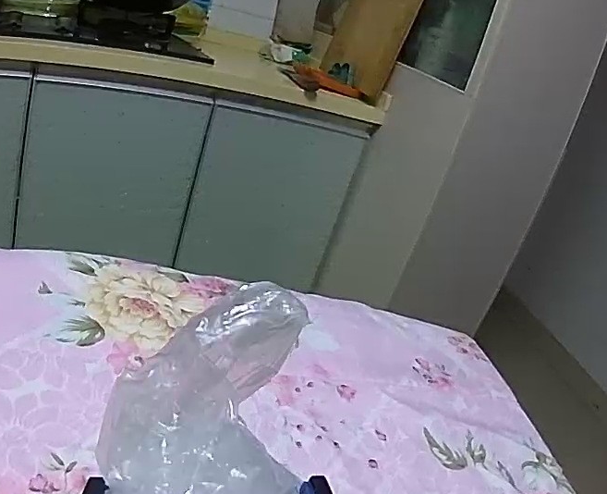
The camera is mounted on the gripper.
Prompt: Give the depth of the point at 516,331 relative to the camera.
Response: 248.9 cm

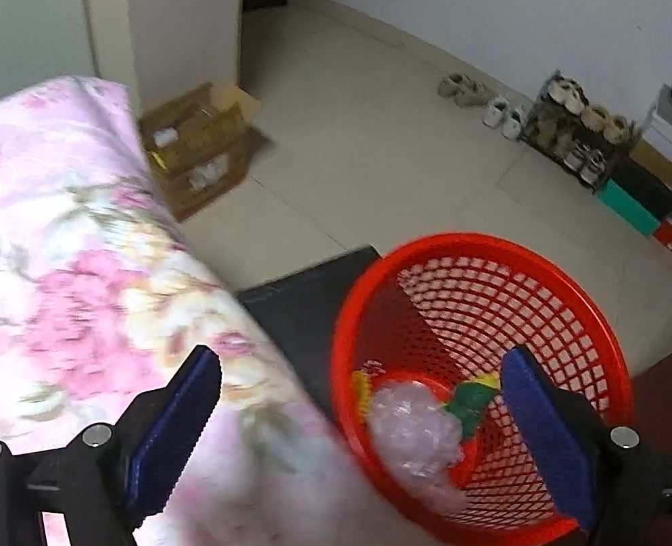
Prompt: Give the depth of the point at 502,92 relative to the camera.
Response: 164.4 cm

